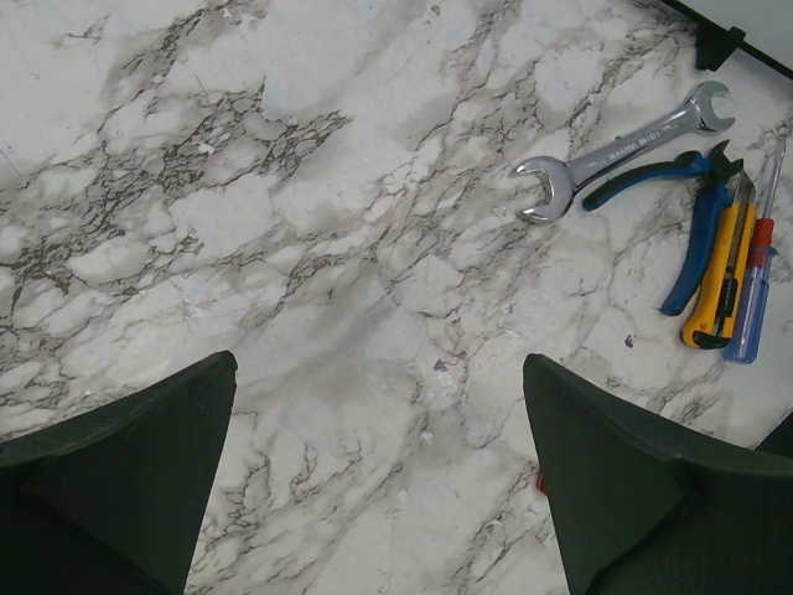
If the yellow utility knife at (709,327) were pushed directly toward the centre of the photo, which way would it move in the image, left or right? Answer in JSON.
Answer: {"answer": "left"}
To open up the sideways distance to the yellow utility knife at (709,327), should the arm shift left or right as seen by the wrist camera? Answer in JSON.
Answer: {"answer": "left"}
